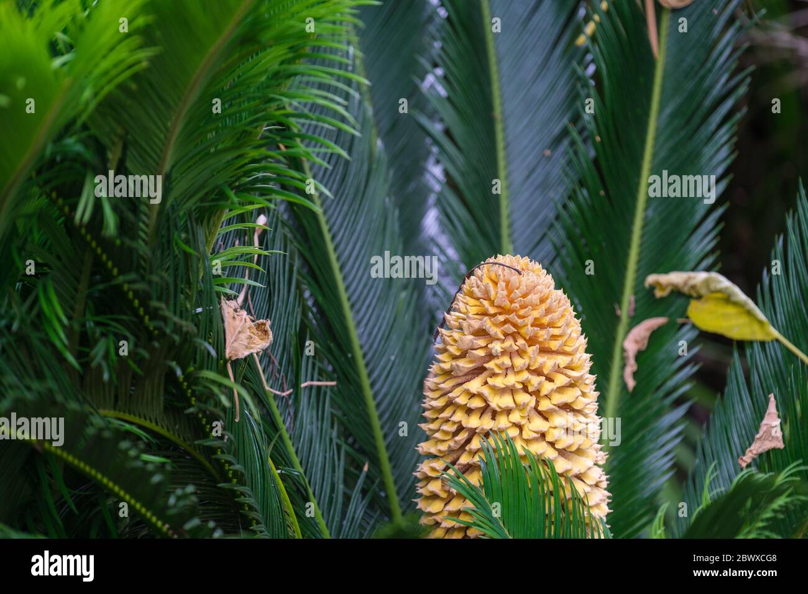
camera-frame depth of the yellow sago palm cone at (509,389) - 0.787 metres.
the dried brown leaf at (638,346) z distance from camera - 0.991 metres.
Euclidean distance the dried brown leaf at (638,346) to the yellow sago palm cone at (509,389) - 0.242 metres.
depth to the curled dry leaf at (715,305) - 0.909 metres.
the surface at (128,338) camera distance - 0.685 metres.
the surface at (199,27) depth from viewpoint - 0.656 metres.
